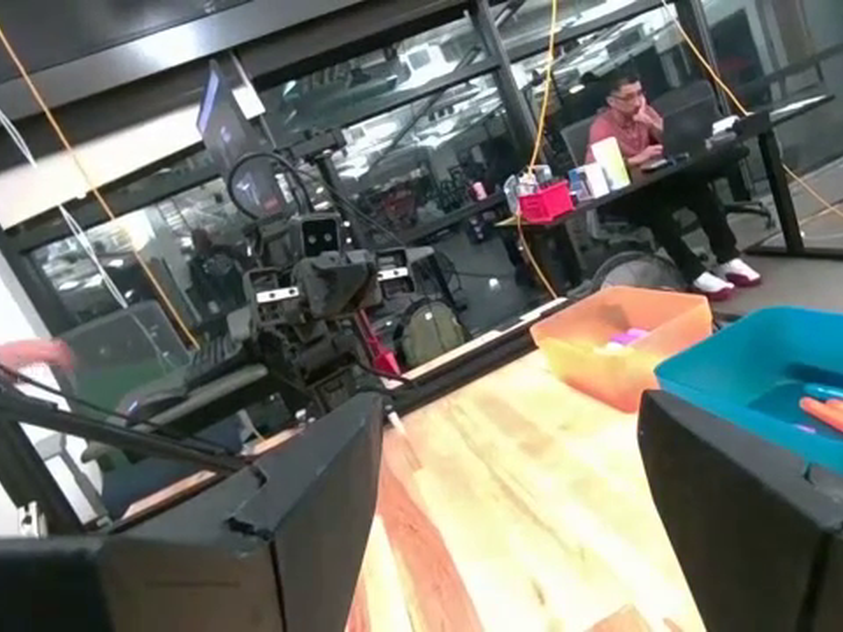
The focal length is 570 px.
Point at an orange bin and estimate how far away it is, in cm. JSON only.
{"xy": [606, 369], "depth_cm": 53.3}
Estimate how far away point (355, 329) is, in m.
0.748
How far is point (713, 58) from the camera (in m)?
3.839
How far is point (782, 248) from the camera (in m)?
3.184
